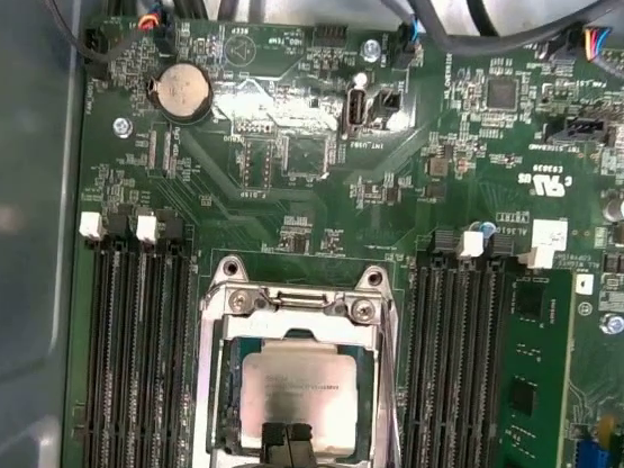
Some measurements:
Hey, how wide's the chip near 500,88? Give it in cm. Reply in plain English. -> The chip near 500,88 is approximately 1.1cm in width.
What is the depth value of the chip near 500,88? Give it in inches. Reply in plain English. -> The chip near 500,88 appears at a camera distance of 6.7in.
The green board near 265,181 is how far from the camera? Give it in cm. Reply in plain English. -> The green board near 265,181 has a depth from the camera of 17.4cm.
